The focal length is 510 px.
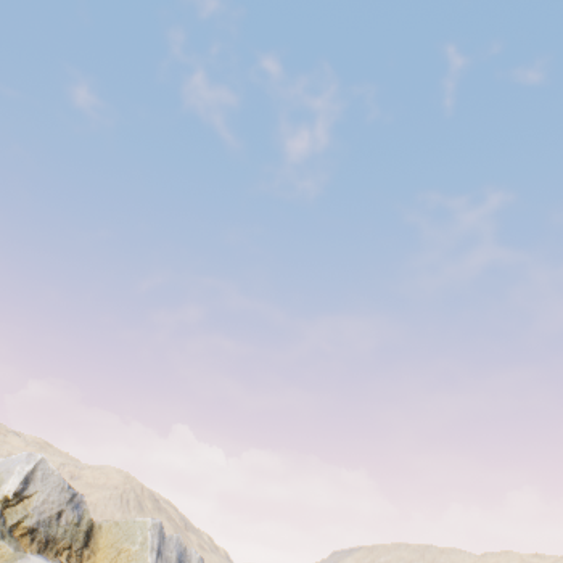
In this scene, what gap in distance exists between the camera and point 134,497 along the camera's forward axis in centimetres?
7230

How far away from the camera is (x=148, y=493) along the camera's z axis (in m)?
76.8

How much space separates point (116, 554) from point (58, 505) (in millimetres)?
3551

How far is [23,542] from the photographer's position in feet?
71.6

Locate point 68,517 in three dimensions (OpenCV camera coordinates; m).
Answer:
(-9.63, 10.82, 23.81)

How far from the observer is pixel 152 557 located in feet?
77.3

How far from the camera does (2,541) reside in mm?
20509

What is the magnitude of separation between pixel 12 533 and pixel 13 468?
9.21 ft

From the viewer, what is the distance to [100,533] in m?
25.1

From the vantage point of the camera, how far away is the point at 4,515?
2130 cm

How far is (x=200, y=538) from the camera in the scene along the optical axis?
254 feet

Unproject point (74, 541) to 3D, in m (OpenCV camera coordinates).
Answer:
(-9.29, 11.87, 23.68)

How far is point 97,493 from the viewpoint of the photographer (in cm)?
7101

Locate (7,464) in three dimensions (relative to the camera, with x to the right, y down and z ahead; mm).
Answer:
(-12266, 8302, 23672)
